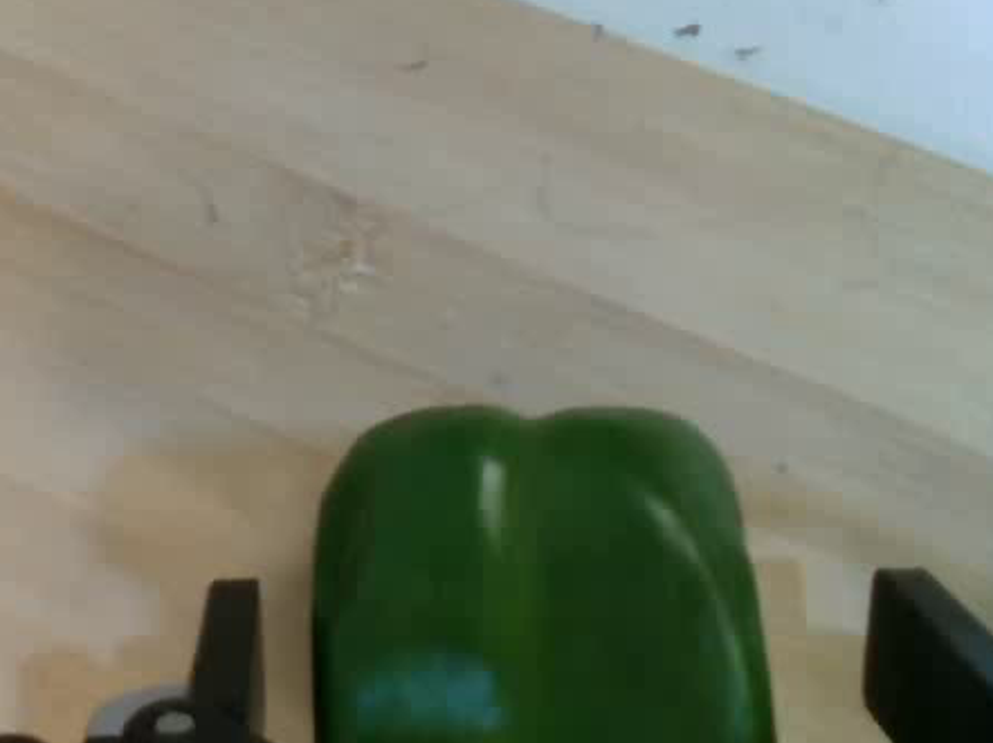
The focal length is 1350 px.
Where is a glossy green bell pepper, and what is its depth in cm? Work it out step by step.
Position in the image: (540, 658)
Opposite edges: (315, 634), (759, 607)
Size in pixels = √((759 - 315)² + (634 - 607)²) = 445 px
Actual size ≈ 5.8 cm
Distance = focal length × actual size / size in pixels = 1350 × 5.8 / 445 = 17.6 cm
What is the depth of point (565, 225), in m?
0.243
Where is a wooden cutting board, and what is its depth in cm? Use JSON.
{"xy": [147, 187], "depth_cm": 25.4}
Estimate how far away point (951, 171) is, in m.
0.236
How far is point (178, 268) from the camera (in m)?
0.251
